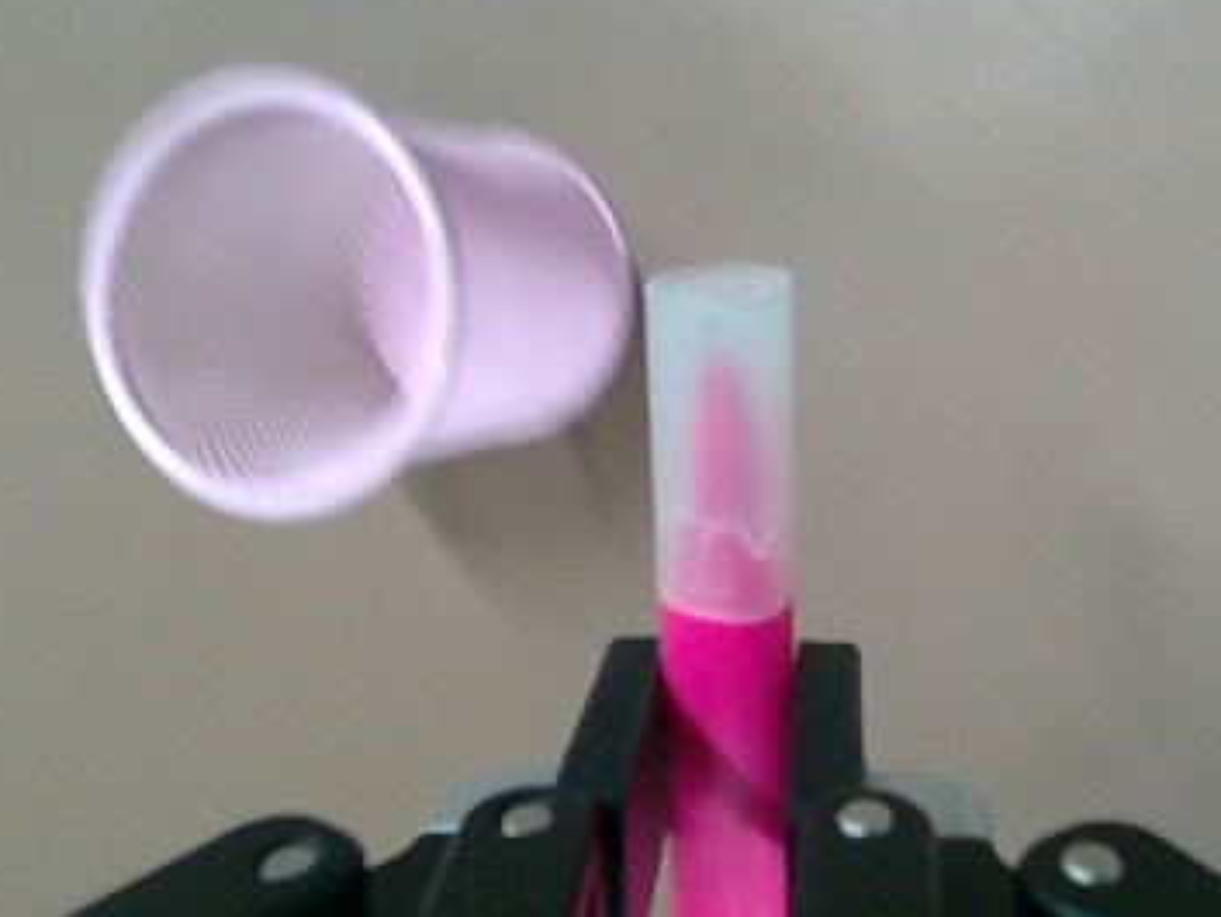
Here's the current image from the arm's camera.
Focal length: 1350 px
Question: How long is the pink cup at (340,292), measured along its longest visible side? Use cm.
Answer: 12.3cm end to end.

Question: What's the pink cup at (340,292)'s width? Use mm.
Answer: 86mm wide.

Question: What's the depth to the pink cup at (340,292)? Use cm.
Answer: 36.5cm from the camera.

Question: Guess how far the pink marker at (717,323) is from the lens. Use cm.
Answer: About 13.7cm.

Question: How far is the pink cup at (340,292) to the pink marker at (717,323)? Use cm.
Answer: About 25.7cm.

